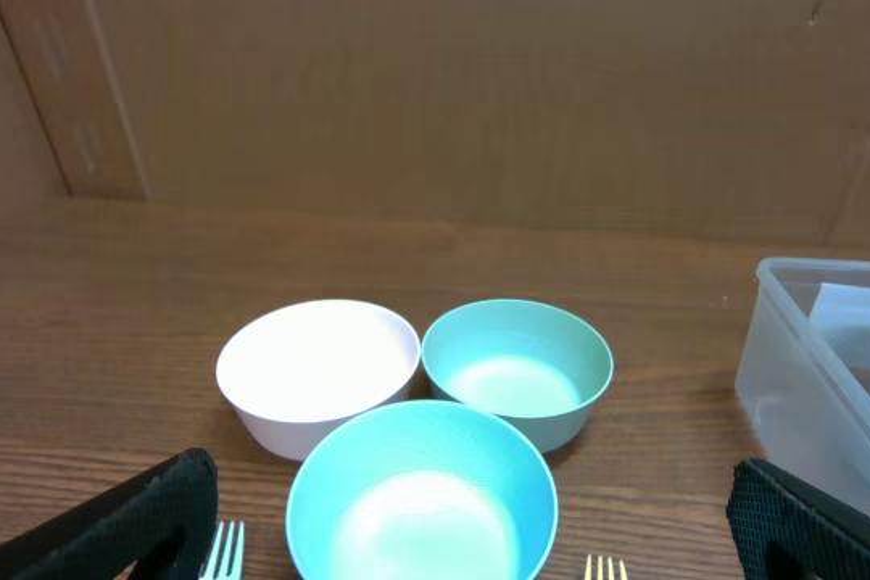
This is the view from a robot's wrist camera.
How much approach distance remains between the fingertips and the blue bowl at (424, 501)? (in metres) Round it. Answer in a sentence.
Measured along the approach axis, the fingertips are short of the blue bowl at (424, 501) by 0.13 metres.
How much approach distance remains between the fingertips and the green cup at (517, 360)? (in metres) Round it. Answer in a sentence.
Measured along the approach axis, the fingertips are short of the green cup at (517, 360) by 0.25 metres.
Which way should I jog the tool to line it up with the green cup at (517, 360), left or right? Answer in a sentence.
In this image, the green cup at (517, 360) sits on the gripper's right.
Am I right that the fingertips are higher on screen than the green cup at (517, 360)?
No.
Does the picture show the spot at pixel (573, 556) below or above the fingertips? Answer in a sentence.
In the picture, the spot at pixel (573, 556) is below the fingertips.
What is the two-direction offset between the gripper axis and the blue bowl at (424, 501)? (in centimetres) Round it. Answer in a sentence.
In the gripper's own frame, pointing the fingers straight at the blue bowl at (424, 501) calls for a shift of 3 centimetres left and 15 centimetres down.
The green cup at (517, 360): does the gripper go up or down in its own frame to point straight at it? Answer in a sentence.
To aim directly at the green cup at (517, 360), the end effector must shift, in its own frame, down.
